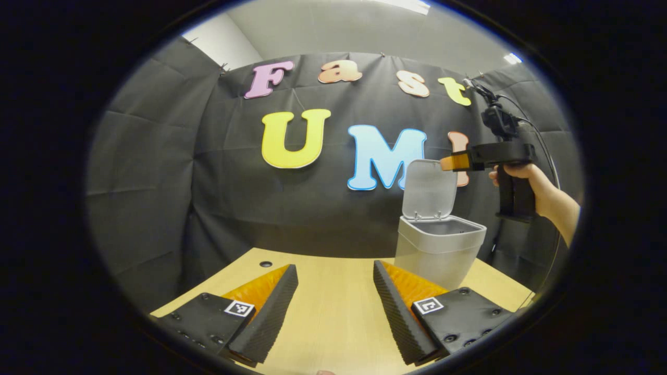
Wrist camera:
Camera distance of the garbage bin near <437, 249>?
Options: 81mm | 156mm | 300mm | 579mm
300mm
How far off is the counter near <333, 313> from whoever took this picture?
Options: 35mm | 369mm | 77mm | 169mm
369mm
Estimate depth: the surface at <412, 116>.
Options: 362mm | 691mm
691mm
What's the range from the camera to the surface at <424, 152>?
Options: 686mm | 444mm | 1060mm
686mm
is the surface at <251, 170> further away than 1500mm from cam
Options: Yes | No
No
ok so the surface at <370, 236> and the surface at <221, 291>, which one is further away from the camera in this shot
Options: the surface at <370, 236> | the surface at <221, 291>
the surface at <370, 236>
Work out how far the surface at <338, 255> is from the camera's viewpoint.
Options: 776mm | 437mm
776mm
